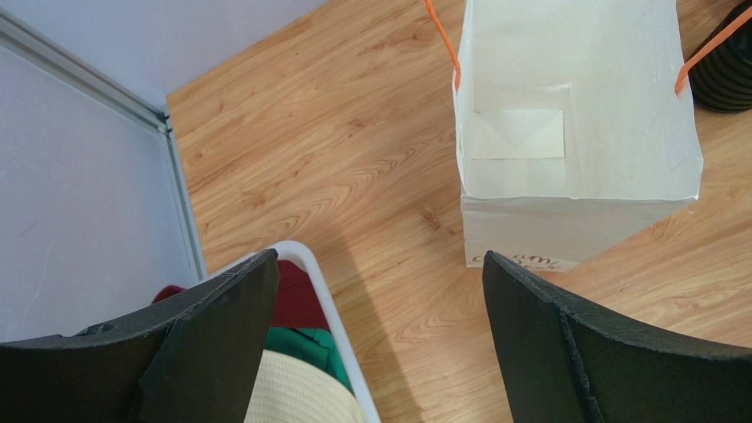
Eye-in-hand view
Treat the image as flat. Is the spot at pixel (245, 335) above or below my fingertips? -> below
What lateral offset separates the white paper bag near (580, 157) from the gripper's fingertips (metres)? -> 0.212 metres right
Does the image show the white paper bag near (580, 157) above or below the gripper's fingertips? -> above
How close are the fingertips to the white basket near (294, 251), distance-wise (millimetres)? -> approximately 274 millimetres
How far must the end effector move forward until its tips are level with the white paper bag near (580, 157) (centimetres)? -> approximately 22.8 centimetres
